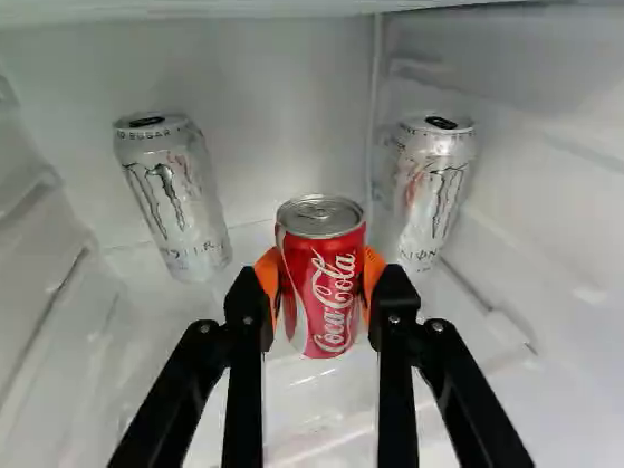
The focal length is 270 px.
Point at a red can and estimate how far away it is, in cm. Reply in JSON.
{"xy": [319, 227], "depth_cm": 15.5}
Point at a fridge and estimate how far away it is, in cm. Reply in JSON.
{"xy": [294, 43], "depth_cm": 27.7}
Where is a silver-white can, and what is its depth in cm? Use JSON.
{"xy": [160, 146], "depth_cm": 19.2}
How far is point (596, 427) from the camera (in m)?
0.171
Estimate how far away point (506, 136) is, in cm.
19.5
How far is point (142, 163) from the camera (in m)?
0.192
